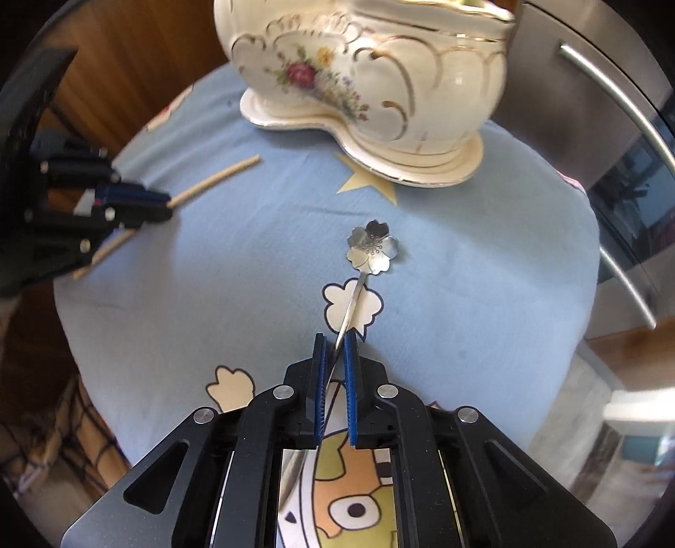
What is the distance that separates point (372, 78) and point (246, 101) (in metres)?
0.132

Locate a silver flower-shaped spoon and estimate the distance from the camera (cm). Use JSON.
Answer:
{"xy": [372, 248], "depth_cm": 13.5}

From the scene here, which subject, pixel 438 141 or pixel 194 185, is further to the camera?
pixel 194 185

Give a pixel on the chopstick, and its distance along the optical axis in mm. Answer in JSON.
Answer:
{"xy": [220, 177], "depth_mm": 162}

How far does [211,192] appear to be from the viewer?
158 mm

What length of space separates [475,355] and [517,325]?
0.114 feet

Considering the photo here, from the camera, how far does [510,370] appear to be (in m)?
0.117

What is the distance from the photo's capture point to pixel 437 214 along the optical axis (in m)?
0.147

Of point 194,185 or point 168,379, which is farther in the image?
point 194,185

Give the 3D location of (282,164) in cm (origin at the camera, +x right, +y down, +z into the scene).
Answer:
(-3.8, -7.8, 16.3)

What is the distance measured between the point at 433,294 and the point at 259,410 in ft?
0.341

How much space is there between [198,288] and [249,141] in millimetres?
117

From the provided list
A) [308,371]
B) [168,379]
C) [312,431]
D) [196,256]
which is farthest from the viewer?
[196,256]

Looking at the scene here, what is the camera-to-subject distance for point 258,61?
0.101 meters

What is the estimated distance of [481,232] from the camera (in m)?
0.142

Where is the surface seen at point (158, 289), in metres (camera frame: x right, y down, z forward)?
(-0.116, 0.007, 0.139)

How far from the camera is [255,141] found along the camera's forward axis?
17.0cm

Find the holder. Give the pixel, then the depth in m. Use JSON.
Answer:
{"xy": [380, 84], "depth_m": 0.084}

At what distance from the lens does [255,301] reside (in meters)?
0.136

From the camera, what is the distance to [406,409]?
7.0 centimetres
